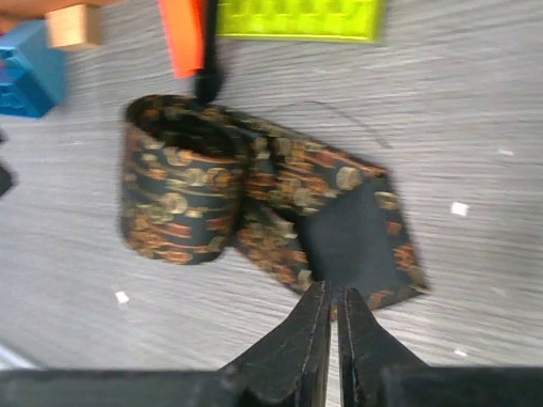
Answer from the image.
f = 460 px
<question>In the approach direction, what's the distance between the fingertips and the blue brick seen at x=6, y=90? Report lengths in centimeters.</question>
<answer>22.0 centimeters.</answer>
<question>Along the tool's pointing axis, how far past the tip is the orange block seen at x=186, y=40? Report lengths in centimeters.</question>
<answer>The orange block seen at x=186, y=40 is 16.5 centimeters ahead.</answer>
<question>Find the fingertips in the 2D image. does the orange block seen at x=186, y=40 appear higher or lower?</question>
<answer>In the 2D image, the orange block seen at x=186, y=40 appears higher than the fingertips.</answer>
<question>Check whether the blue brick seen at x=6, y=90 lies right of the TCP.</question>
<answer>no</answer>
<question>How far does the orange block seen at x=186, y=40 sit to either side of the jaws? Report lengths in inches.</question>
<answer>3.3 inches left.</answer>
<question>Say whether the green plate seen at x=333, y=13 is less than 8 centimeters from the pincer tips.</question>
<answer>no</answer>
